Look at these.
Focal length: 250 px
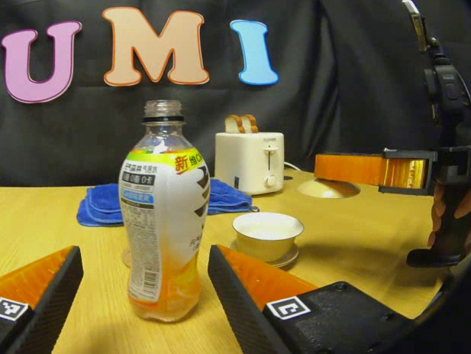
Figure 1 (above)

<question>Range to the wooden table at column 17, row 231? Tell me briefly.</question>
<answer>Somewhere near 0.264 m.</answer>
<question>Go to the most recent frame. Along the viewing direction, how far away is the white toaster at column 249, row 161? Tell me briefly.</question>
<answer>About 0.568 m from the camera.</answer>
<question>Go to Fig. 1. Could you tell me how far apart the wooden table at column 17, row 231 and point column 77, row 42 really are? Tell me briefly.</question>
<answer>About 0.643 m apart.</answer>
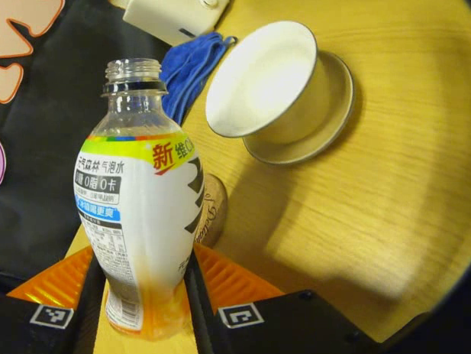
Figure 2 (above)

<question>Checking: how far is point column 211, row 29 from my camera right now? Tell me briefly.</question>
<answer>About 0.339 m from the camera.</answer>
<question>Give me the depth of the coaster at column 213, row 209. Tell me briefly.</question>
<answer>It's about 0.190 m away.</answer>
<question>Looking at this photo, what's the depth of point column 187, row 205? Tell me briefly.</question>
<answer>About 0.089 m from the camera.</answer>
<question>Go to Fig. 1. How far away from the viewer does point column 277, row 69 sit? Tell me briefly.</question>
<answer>Somewhere near 0.888 m.</answer>
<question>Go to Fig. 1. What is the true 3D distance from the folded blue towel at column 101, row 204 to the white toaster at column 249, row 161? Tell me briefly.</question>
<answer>~0.338 m</answer>
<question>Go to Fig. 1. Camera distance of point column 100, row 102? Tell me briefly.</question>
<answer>0.606 m from the camera.</answer>
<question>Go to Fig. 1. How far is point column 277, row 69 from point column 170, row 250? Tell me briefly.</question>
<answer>Approximately 0.937 m.</answer>
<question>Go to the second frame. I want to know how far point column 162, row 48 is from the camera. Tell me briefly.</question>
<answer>The camera is 0.562 m from point column 162, row 48.</answer>
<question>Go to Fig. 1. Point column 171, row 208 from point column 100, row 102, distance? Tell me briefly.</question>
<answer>About 0.650 m, straight-line.</answer>
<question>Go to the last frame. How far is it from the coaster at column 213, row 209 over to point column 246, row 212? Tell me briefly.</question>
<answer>Straight line: 0.030 m.</answer>
